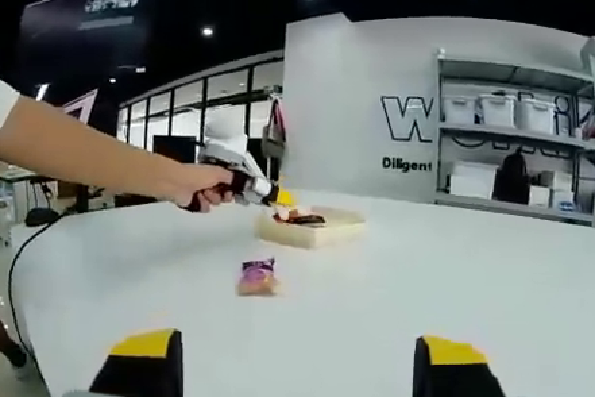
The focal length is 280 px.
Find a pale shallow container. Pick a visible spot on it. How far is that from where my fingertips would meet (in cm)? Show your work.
Where the fingertips would meet: pixel (316, 324), depth ≈ 12.8 cm
Pale shallow container: pixel (273, 231), depth ≈ 46.5 cm
Forward = object depth - fingertip depth = 46.5 - 12.8 = 33.7 cm
Right of the fingertips ≈ -4.4 cm
Down from the fingertips ≈ -1.7 cm
Straight-line distance = √(forward² + right² + down²) = √(33.7² + (-4.4)² + (-1.7)²) = 34.0 cm
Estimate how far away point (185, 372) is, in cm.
15.5
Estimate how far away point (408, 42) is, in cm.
231.9
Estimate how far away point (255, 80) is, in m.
3.781
